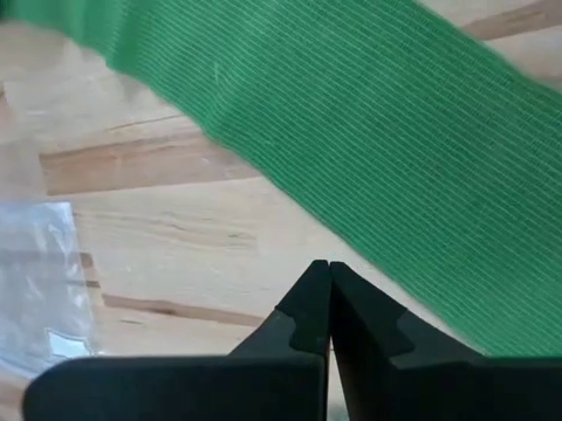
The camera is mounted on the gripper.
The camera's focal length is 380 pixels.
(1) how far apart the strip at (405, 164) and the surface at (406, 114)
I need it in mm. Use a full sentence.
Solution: The direct distance between the strip at (405, 164) and the surface at (406, 114) works out to 21mm.
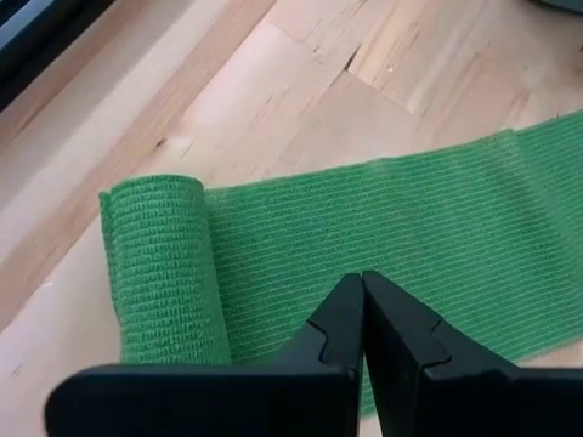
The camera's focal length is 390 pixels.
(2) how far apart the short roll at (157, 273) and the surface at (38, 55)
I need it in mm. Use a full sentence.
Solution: The direct distance between the short roll at (157, 273) and the surface at (38, 55) works out to 112mm.
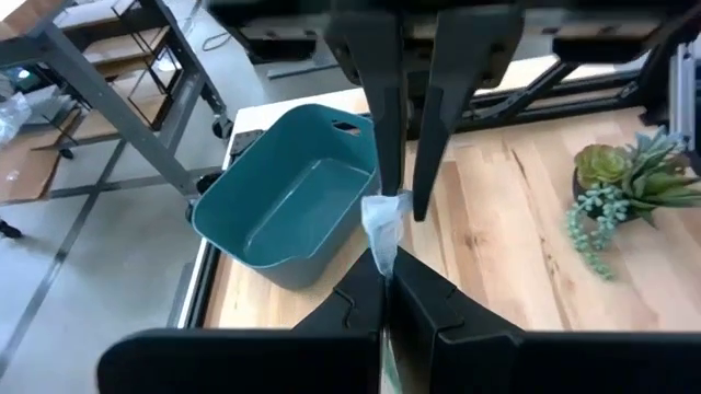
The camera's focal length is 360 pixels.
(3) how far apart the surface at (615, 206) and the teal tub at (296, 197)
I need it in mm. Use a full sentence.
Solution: The direct distance between the surface at (615, 206) and the teal tub at (296, 197) works out to 473mm.
